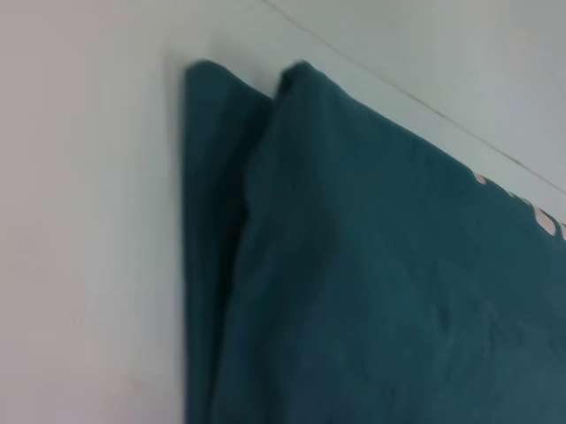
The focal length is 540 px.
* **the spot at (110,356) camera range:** 19.2 centimeters.
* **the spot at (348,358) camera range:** 22.8 centimeters.
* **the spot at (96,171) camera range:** 21.6 centimeters.
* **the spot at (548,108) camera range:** 60.2 centimeters.
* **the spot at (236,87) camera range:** 27.2 centimeters.
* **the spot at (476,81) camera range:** 49.8 centimeters.
